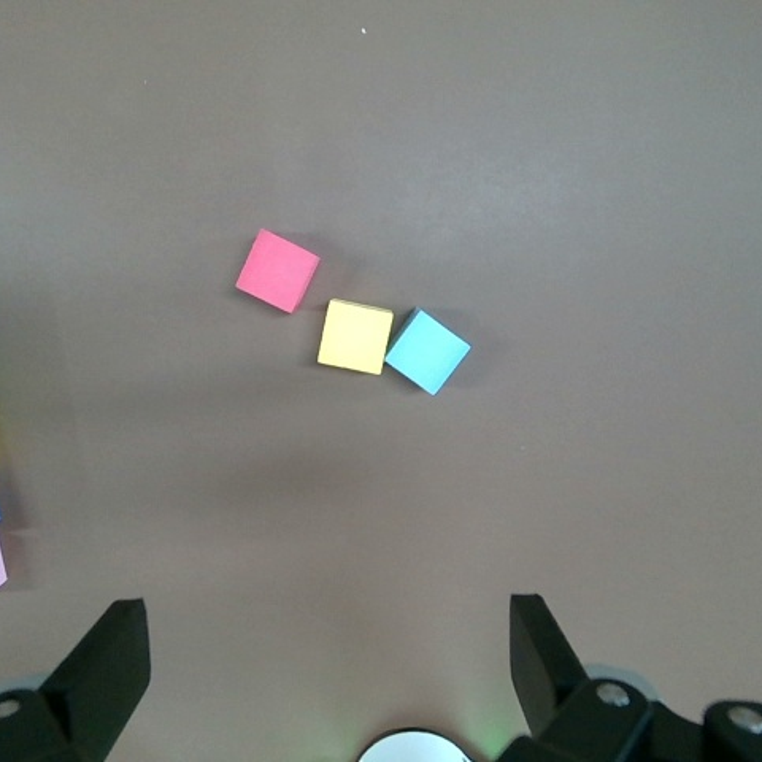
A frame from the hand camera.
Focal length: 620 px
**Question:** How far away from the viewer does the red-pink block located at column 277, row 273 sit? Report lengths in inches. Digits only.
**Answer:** 23

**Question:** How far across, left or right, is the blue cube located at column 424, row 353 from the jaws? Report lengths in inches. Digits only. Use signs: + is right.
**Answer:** 3

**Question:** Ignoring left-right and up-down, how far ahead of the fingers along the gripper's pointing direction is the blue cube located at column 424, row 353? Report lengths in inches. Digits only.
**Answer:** 17

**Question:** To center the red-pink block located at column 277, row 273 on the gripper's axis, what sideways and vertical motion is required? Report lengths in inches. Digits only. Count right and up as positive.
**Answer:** (-3, 4)

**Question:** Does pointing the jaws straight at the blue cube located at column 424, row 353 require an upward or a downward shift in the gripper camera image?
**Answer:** up

